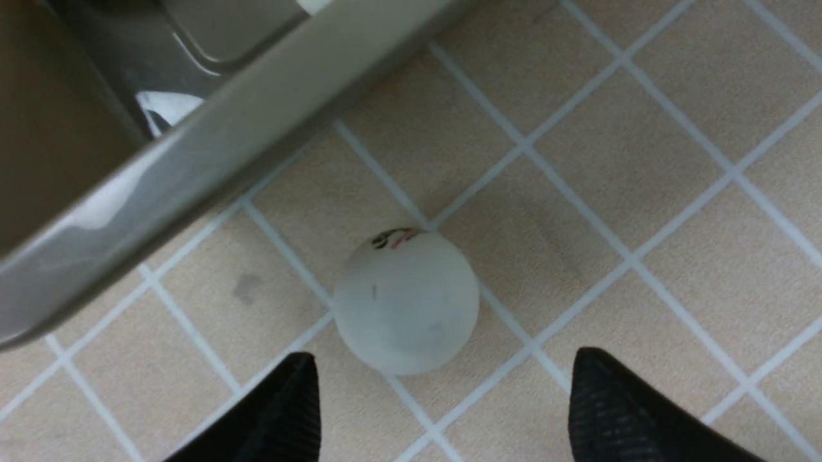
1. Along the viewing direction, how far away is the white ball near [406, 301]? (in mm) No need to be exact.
146mm
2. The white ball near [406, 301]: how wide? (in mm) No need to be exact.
39mm
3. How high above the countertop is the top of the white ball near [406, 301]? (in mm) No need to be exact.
37mm
